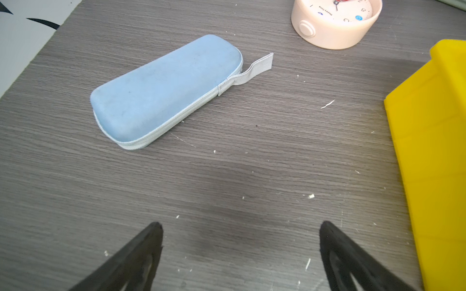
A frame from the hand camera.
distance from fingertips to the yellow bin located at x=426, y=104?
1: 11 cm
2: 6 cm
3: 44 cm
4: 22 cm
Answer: 4: 22 cm
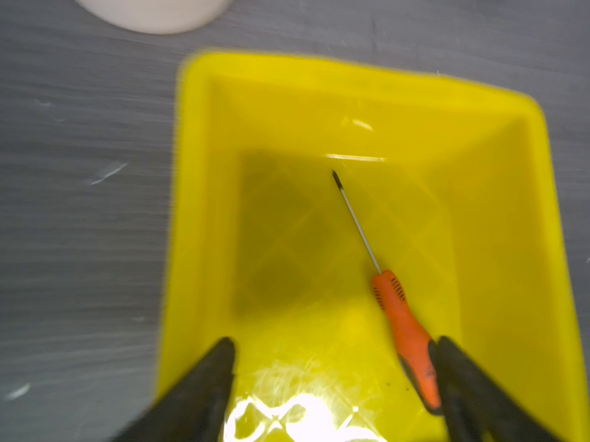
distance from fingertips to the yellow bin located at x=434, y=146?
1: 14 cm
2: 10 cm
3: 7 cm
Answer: 1: 14 cm
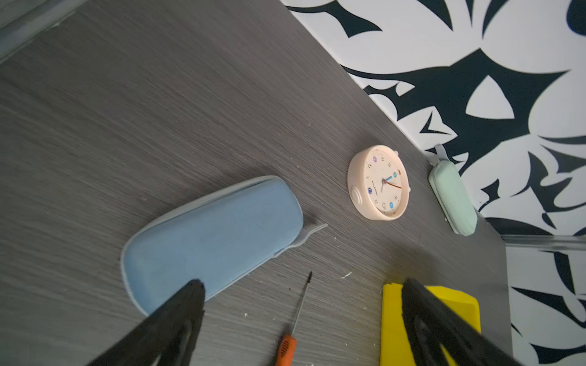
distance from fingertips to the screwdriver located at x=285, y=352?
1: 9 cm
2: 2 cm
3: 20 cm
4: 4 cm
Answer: 3: 20 cm
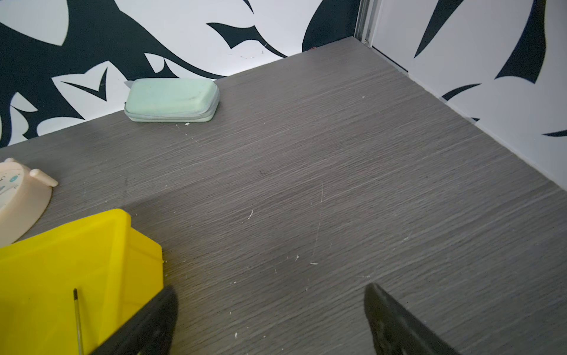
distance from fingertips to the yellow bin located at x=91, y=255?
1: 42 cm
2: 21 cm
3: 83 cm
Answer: 2: 21 cm
